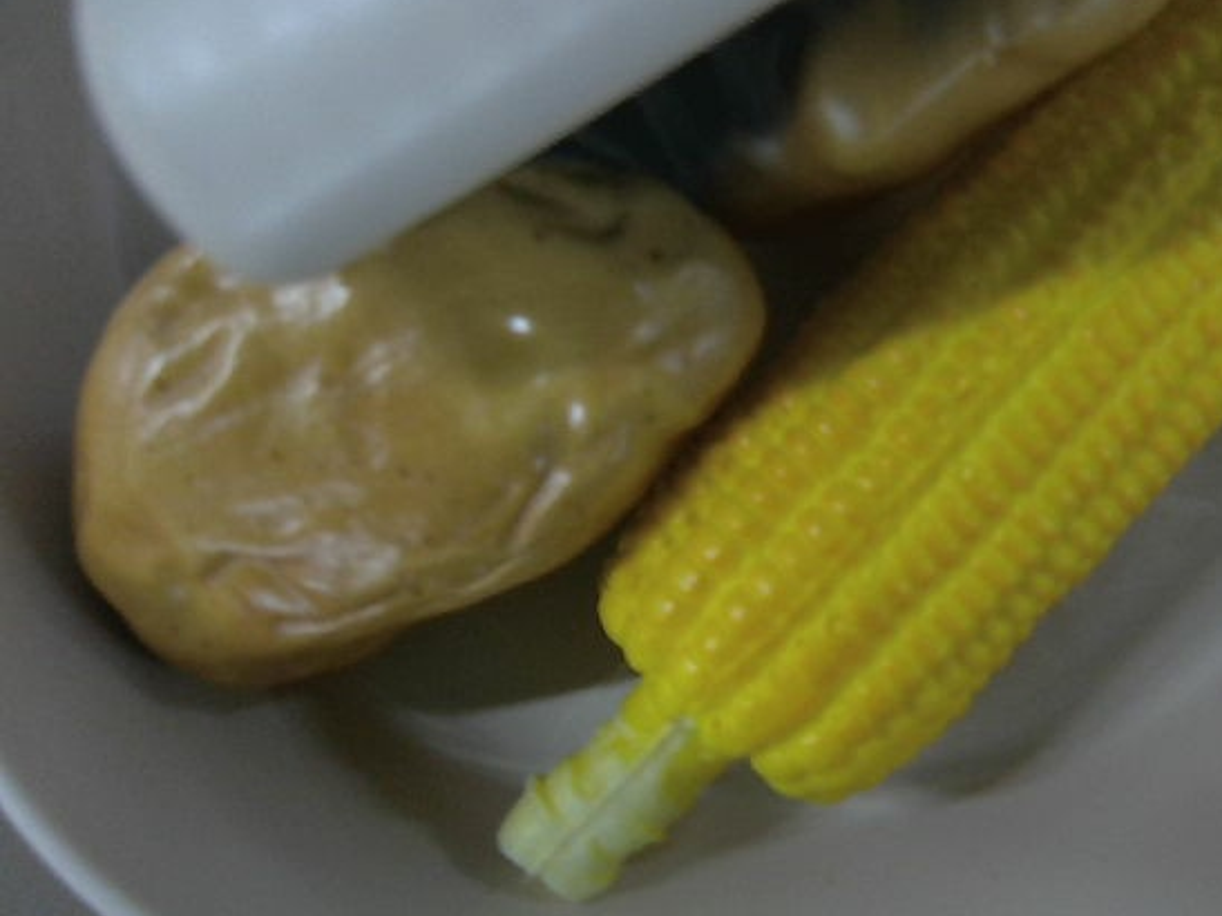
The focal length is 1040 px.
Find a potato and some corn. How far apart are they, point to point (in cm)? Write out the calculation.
Potato: at (405, 434), depth ≈ 12.1 cm
Corn: at (1006, 481), depth ≈ 12.7 cm
Gap in the image plane ≈ 7.2 cm
Depth gap = 12.7 − 12.1 = 0.6 cm
Total distance = √(gap in the image plane² + depth gap²) = √(7.2² + 0.6²) = 7.2 cm
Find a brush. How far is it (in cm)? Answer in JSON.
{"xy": [358, 101], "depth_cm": 9.4}
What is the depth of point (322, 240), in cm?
10.2
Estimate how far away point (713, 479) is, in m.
0.13
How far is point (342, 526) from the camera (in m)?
0.12
